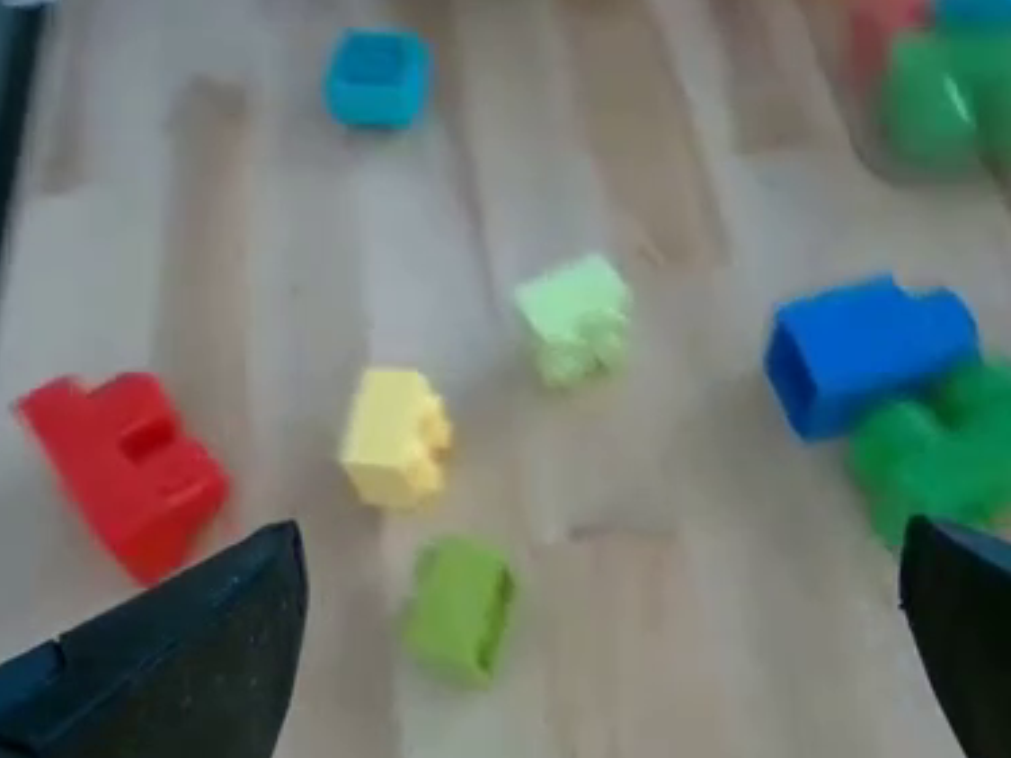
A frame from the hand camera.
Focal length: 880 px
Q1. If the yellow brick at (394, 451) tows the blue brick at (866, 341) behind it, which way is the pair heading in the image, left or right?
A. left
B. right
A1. A. left

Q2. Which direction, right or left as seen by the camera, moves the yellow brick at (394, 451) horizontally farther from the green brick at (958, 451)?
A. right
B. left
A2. B. left

